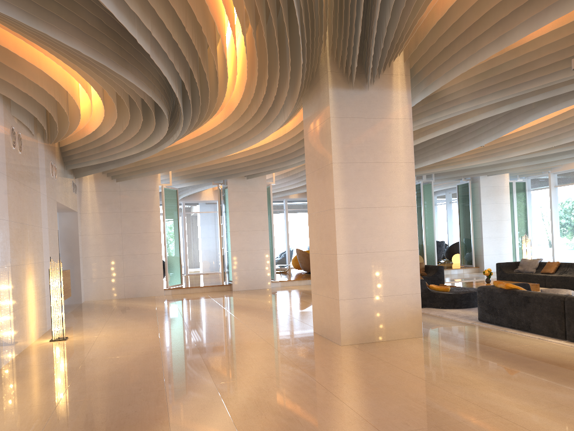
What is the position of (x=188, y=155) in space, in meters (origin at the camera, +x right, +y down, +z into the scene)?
(-2.41, -1.48, 12.91)

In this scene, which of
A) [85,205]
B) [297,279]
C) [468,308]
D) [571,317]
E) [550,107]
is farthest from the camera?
[297,279]

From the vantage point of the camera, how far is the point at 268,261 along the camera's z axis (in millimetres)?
16563

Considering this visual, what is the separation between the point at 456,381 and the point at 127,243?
41.4 ft

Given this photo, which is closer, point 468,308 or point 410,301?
point 410,301

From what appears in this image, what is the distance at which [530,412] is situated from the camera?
3.99 m

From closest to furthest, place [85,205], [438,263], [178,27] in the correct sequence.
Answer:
[178,27] → [85,205] → [438,263]

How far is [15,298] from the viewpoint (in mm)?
7632

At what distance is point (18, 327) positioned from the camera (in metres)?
7.73

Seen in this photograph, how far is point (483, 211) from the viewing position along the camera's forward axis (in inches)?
737

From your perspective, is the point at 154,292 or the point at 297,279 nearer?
the point at 154,292

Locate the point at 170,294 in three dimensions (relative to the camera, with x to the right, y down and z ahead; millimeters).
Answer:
(-3612, 2434, 16028)

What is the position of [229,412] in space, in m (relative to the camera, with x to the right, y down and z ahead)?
(-0.50, 1.71, 4.43)

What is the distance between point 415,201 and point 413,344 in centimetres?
202

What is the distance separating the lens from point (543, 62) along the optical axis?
7058 millimetres

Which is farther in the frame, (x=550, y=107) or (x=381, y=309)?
(x=550, y=107)

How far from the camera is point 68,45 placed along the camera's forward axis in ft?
17.3

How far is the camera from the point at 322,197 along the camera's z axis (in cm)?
756

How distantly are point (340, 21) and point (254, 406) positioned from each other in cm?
443

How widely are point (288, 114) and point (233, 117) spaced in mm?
2051

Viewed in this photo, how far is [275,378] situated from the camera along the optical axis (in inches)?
216

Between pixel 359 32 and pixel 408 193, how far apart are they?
108 inches

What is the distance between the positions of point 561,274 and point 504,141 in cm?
377
